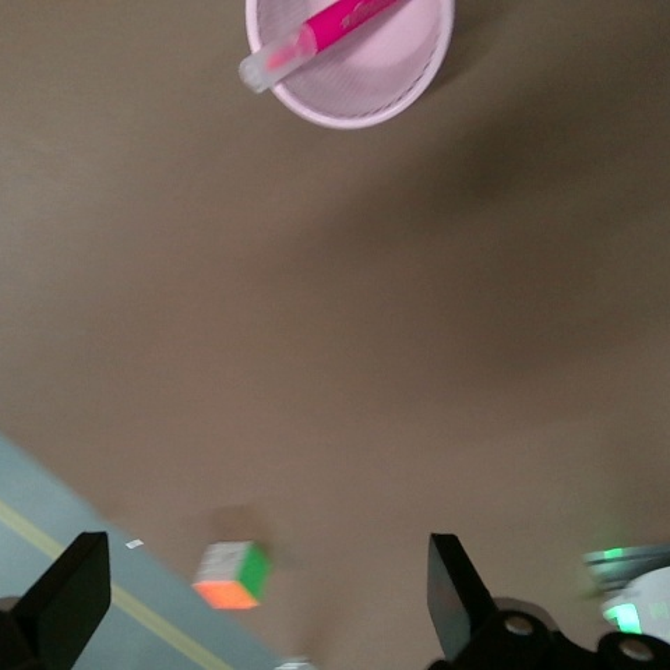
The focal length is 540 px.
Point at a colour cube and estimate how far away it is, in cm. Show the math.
Position in the image: (233, 575)
Edge pixels: (221, 608), (243, 542)
Size in the image = sqrt((243 - 221)^2 + (608 - 542)^2) = 70 px
Actual size ≈ 8.6 cm
Distance from the camera = focal length * actual size / size in the image = 540 * 8.6 / 70 = 66.3 cm
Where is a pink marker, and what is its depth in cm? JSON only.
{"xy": [316, 34], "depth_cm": 24.5}
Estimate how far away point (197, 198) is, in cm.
40.4
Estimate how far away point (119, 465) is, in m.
0.648
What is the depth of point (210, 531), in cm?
70.0
